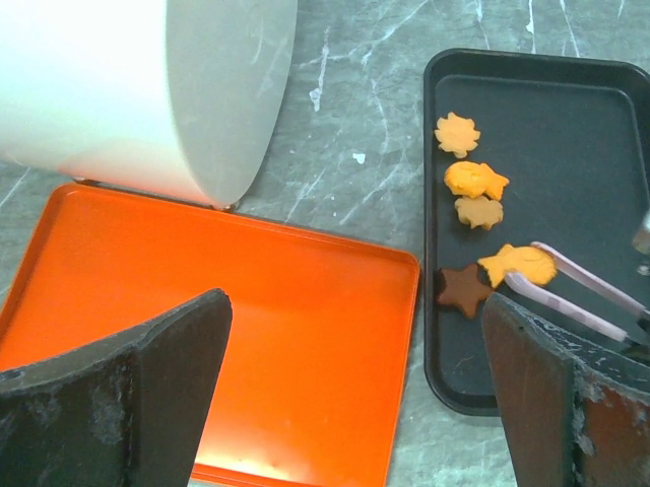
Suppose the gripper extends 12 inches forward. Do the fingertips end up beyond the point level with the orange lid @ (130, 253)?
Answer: Yes
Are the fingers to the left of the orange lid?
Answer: No
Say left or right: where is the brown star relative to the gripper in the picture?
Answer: Right
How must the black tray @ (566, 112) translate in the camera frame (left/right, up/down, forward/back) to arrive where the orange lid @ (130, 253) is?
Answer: 16.0 inches left; 5.7 inches down; 3.1 inches back
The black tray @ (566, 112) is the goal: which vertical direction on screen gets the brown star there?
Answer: Up
